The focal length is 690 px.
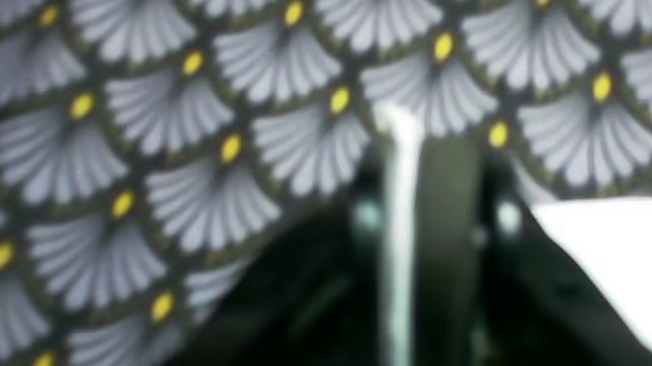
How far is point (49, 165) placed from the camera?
176 mm

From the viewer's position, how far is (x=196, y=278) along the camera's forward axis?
6.23 inches

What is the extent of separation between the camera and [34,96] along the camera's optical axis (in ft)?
0.605

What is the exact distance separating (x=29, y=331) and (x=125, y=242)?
2.8 cm

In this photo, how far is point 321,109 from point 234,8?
0.126 feet

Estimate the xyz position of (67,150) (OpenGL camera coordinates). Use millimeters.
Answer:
(-61, 7, -177)

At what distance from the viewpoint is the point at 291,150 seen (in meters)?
0.166

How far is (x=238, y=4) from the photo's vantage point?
0.184 m

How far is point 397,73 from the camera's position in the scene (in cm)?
16.8

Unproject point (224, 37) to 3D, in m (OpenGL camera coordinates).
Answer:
(-0.025, 0.036, -0.181)

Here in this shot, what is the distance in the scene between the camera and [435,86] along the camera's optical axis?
0.539 ft

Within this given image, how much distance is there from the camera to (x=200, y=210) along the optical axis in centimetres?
16.4

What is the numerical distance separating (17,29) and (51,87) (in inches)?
0.88

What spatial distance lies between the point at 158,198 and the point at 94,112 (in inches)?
1.17

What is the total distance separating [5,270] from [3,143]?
1.31 inches

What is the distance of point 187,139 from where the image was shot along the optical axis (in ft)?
0.565

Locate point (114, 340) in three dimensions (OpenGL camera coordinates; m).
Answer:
(-0.046, -0.035, -0.156)
